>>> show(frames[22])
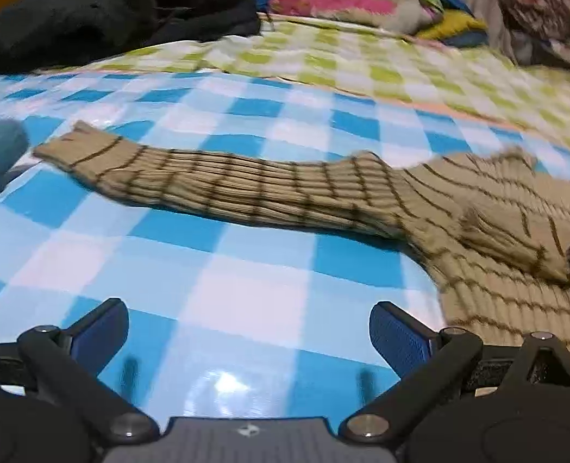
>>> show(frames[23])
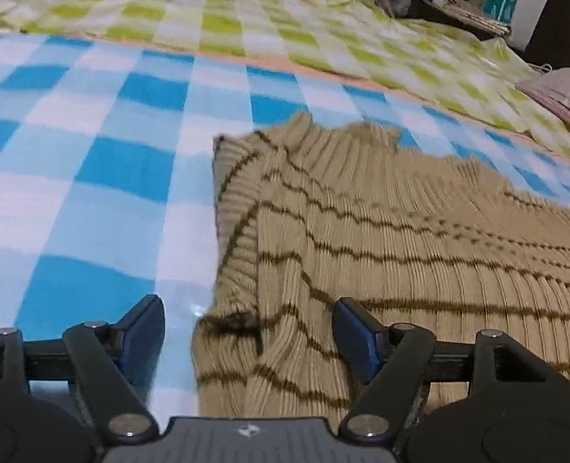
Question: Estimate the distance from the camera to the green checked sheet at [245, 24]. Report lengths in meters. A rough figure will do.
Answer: Close to 0.52 meters.

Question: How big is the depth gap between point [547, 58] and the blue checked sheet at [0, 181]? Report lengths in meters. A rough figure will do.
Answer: Close to 0.95 meters.

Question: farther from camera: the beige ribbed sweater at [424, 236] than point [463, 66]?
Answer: nope

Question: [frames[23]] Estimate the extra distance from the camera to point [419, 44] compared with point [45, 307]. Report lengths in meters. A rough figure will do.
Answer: 0.64 meters.

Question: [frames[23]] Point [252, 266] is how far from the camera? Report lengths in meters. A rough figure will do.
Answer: It's 0.16 meters away.

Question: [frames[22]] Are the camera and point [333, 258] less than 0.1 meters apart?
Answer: nope

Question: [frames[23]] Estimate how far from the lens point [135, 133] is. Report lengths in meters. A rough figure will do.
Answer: It's roughly 0.25 meters from the lens.

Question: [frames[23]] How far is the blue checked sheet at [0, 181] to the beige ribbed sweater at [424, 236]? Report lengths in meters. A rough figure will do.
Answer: About 0.23 meters.

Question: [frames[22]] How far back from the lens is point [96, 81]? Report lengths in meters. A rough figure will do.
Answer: 0.50 meters or so.

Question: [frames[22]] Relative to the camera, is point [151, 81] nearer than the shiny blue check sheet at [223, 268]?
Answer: nope

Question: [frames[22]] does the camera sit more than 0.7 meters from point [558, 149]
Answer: nope

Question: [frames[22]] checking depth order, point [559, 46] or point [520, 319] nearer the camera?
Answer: Should be point [520, 319].

